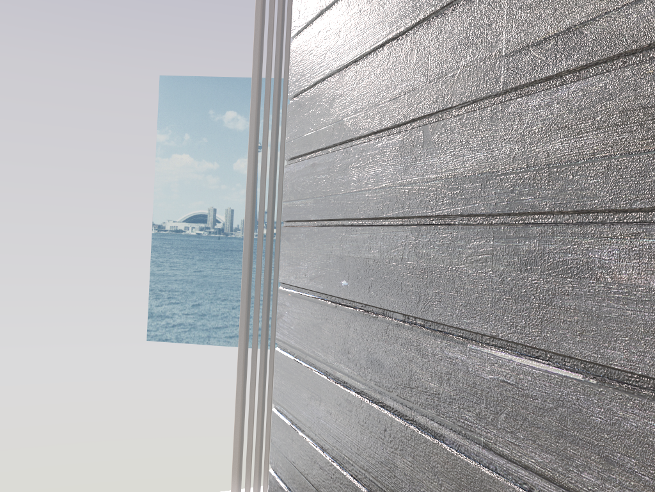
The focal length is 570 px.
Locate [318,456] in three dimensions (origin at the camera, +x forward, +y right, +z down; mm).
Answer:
(955, -15, 354)

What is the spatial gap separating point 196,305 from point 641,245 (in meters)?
31.8

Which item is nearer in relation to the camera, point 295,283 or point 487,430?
point 487,430

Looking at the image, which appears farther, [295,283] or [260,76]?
[260,76]

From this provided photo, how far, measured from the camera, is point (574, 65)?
50cm

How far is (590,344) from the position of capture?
0.47 meters

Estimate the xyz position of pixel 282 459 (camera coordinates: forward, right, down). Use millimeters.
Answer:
(1109, -88, 417)

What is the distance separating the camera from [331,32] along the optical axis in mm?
986

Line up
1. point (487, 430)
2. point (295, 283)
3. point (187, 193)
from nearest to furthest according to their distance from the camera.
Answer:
point (487, 430)
point (295, 283)
point (187, 193)

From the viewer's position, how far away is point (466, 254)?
0.62 meters

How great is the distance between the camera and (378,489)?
771 millimetres

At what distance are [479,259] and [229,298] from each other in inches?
1222

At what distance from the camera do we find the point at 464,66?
64 cm

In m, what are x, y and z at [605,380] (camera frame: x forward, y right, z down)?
(0.46, 0.23, 0.11)

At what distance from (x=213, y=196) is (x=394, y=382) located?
102ft

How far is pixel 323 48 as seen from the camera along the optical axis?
1.01 meters

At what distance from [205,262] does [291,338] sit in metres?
30.8

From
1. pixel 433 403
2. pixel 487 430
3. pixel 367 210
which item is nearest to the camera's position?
pixel 487 430

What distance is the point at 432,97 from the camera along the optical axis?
2.28ft

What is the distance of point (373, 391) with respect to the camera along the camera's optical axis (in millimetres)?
798

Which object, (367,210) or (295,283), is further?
(295,283)

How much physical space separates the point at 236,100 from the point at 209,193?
5.27m

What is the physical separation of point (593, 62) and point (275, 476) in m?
0.97
